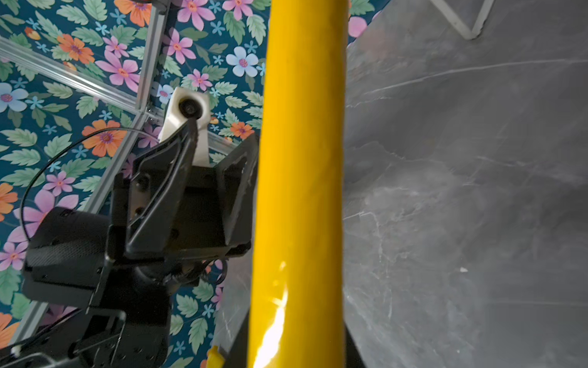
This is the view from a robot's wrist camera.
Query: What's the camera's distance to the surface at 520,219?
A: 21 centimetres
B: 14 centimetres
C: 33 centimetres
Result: A
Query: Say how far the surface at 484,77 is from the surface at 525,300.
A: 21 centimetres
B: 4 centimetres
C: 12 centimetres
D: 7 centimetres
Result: A
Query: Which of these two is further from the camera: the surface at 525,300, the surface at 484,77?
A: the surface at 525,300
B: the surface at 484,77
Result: B
